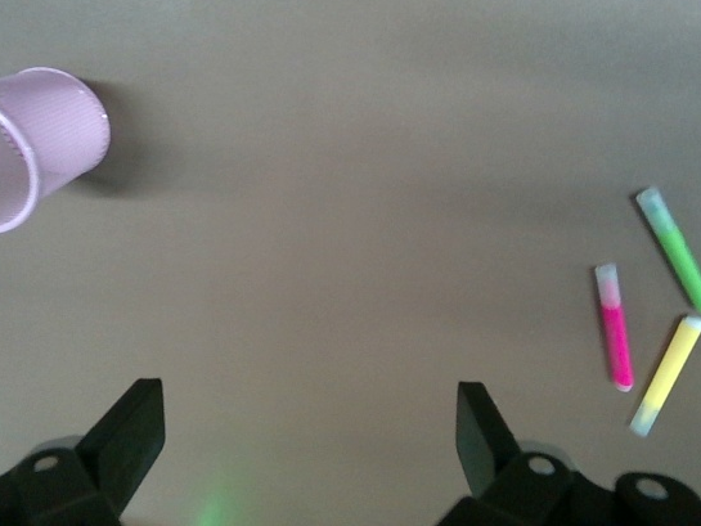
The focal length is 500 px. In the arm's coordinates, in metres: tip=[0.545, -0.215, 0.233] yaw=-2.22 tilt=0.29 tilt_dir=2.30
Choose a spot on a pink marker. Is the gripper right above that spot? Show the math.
Pink marker: pixel (605, 274)
Going straight down, the gripper lands at: (345, 191)
Gap right in the image ≈ 0.209 m
Gap up in the image ≈ -0.072 m
Image right, in the arm's axes = (cos(yaw), sin(yaw)) = (cos(-2.22), sin(-2.22)) = (-0.605, -0.797)
Image up, in the arm's axes = (-sin(yaw), cos(yaw)) = (0.797, -0.605)
Move = gap right × image right + gap up × image up = 0.209 × (-0.605, -0.797) + (-0.072) × (0.797, -0.605) = (-0.184, -0.123) m
Target = tip + move = (0.545, -0.215) + (-0.184, -0.123) = (0.361, -0.338) m
Length of the move = √((-0.184)² + (-0.123)²) = 0.221 m
Lined up (within 0.02 m)? 0.221 ≥ 0.02, so no
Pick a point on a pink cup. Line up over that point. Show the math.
Pink cup: pixel (48, 117)
Going straight down, the gripper lands at: (345, 191)
Gap right in the image ≈ -0.180 m
Gap up in the image ≈ 0.070 m
Image right, in the arm's axes = (cos(yaw), sin(yaw)) = (cos(-2.22), sin(-2.22)) = (-0.605, -0.797)
Image up, in the arm's axes = (-sin(yaw), cos(yaw)) = (0.797, -0.605)
Move = gap right × image right + gap up × image up = -0.180 × (-0.605, -0.797) + 0.070 × (0.797, -0.605) = (0.165, 0.101) m
Target = tip + move = (0.545, -0.215) + (0.165, 0.101) = (0.710, -0.114) m
Length of the move = √(0.165² + 0.101²) = 0.193 m
Lined up before the move (within 0.02 m)? 0.193 ≥ 0.02, so no
